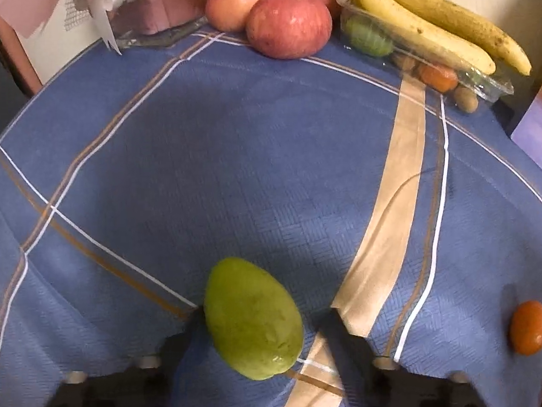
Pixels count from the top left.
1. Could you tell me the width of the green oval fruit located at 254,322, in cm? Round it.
In reality, the green oval fruit located at 254,322 is 3cm wide.
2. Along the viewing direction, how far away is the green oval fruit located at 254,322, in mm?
The distance between the lens and the green oval fruit located at 254,322 is 87mm.
